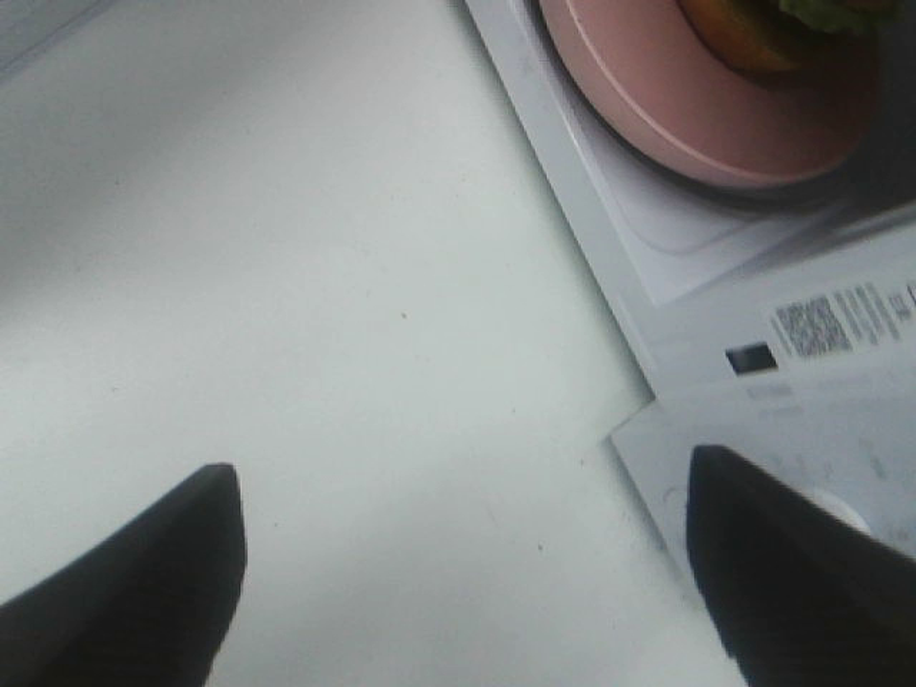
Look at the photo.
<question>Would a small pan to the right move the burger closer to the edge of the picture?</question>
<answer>no</answer>
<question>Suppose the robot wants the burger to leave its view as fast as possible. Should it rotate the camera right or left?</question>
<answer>left</answer>
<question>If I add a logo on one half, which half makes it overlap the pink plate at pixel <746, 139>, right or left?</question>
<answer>right</answer>
